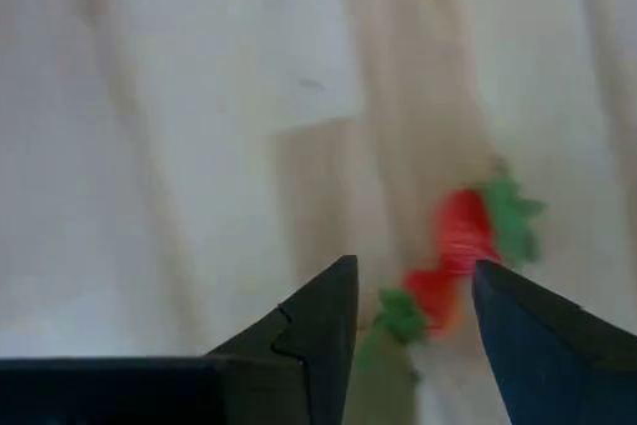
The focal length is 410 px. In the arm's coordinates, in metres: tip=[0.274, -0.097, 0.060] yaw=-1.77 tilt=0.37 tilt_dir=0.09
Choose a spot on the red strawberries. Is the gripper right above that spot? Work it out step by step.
Red strawberries: at (457, 245)
Spot straight below the gripper: (419, 253)
Error right in the picture ≈ 0.014 m
Error up in the picture ≈ 0.005 m
Picture right, in the arm's axes = (cos(yaw), sin(yaw)) = (cos(-1.77), sin(-1.77)) = (-0.198, -0.980)
Picture up, in the arm's axes = (-sin(yaw), cos(yaw)) = (0.980, -0.198)
Move = error right · picture right + error up · picture up = 0.014 · (-0.198, -0.980) + 0.005 · (0.980, -0.198) = (0.002, -0.015) m
New position = tip + move = (0.274, -0.097) + (0.002, -0.015) = (0.276, -0.112) m
Length of the move = √(0.002² + (-0.015)²) = 0.015 m
Lined up (within 0.02 m)? 0.015 < 0.02, so yes
